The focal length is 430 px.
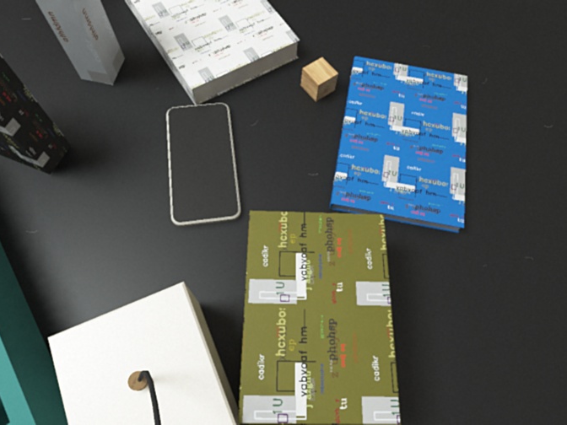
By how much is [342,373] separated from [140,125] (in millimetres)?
350

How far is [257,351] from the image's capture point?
33.5 centimetres

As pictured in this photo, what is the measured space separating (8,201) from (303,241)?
1.041 feet

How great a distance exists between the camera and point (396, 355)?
40.6 cm

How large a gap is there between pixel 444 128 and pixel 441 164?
0.161ft

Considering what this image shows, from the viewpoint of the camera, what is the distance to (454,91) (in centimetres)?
51.4

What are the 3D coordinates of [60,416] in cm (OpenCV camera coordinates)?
(-17.8, 16.3, 34.9)

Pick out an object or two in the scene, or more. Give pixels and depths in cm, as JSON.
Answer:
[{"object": "phone", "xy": [202, 165], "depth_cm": 47.1}, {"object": "block", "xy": [319, 78], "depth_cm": 49.7}]

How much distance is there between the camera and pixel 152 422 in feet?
0.994

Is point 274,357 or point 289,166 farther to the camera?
point 289,166

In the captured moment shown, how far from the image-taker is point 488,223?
1.518 ft

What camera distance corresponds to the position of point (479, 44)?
56.6 cm

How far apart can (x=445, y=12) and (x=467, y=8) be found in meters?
0.034

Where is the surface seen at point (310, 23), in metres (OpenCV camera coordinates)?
(0.035, -0.251, 0.571)

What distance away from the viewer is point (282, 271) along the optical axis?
0.361m

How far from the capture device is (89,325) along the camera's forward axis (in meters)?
0.328
